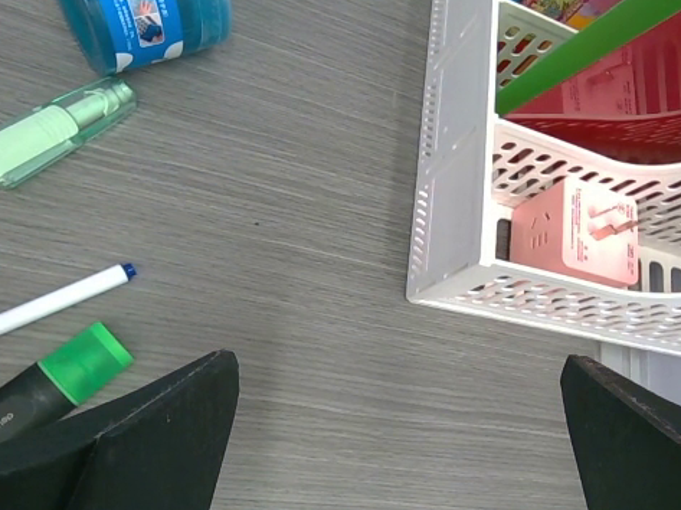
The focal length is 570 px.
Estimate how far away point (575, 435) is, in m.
0.138
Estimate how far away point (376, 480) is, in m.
0.321
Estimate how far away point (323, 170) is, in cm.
35.0
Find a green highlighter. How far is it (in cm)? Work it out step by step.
Position in the image: (12, 153)
Endpoints: (41, 105), (66, 154)
Apparent size = √((66 − 41)² + (154 − 105)²) = 55 px
Actual size ≈ 2.7 cm
Distance from the camera = focal length × actual size ÷ apparent size = 570 × 2.7 ÷ 55 = 28.0 cm
